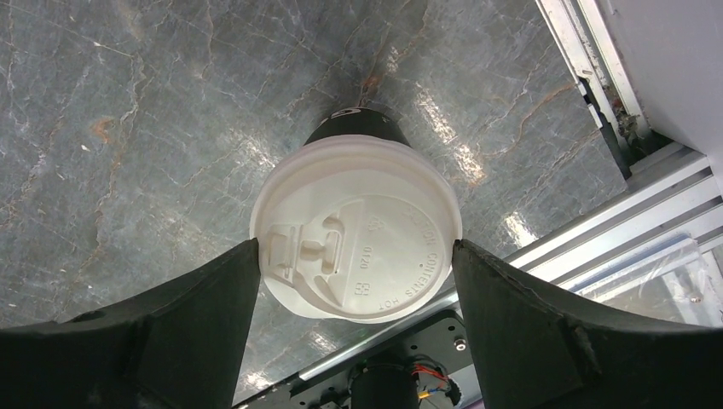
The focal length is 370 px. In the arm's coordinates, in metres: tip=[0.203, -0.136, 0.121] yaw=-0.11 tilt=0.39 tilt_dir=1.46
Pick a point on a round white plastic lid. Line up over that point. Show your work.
Round white plastic lid: pixel (357, 219)
Where the gripper would land: (355, 247)
Error right in the picture ≈ 0.000 m
Error up in the picture ≈ 0.016 m
Picture right, in the arm's axes = (cos(yaw), sin(yaw)) = (cos(-0.11), sin(-0.11)) = (0.994, -0.110)
Picture up, in the arm's axes = (-sin(yaw), cos(yaw)) = (0.110, 0.994)
Move = error right · picture right + error up · picture up = 0.000 · (0.994, -0.110) + 0.016 · (0.110, 0.994) = (0.002, 0.016) m
New position = tip + move = (0.203, -0.136) + (0.002, 0.016) = (0.205, -0.120) m
Length of the move = √(0.002² + 0.016²) = 0.016 m
Lined up to begin with (within 0.02 m)? 0.016 < 0.02, so yes
